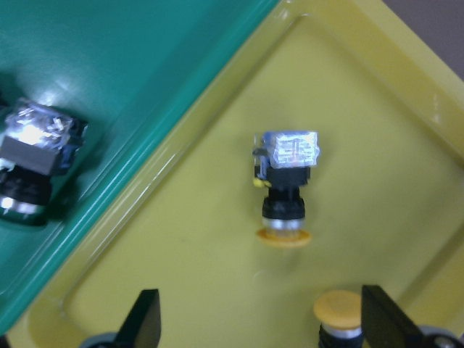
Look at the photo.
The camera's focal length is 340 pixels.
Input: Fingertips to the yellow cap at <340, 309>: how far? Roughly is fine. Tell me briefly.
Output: The gap is 4 inches.
